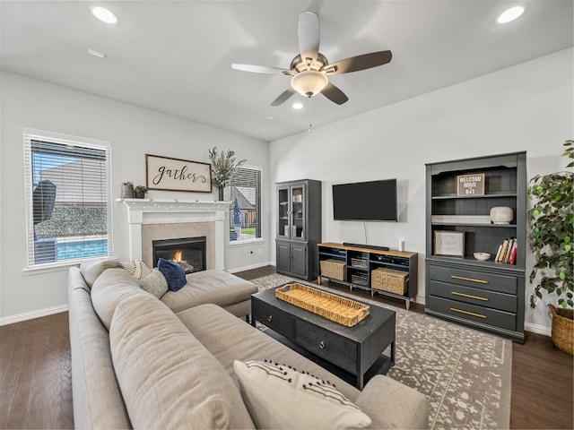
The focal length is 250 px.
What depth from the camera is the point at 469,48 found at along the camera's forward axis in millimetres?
2479

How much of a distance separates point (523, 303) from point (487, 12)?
8.75 feet

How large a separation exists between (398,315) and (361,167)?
2.36 meters

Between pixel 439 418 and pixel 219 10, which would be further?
pixel 219 10

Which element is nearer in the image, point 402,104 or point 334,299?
point 334,299

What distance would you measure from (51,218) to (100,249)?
2.23 feet

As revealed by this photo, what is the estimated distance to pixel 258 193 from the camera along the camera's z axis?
5664mm

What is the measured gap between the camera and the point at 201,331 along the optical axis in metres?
1.74

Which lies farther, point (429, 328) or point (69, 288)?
point (429, 328)

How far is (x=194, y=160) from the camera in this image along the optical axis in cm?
447

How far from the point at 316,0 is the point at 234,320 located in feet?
8.40

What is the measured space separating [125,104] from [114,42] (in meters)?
1.58

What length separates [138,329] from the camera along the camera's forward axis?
102 cm

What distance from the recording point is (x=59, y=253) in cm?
324

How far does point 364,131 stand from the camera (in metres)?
4.12

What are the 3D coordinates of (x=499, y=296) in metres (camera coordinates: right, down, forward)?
(2.21, 0.85, 2.56)

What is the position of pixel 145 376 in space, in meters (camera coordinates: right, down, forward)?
(-0.44, 0.51, 0.77)

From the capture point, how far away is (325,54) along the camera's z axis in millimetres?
2533

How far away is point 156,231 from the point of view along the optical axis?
396 centimetres

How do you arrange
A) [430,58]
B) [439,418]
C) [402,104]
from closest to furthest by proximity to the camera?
[439,418], [430,58], [402,104]

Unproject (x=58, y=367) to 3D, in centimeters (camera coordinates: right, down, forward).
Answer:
(-193, 129, 208)

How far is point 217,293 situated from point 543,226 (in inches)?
130

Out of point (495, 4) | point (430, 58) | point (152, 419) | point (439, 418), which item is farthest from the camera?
point (430, 58)
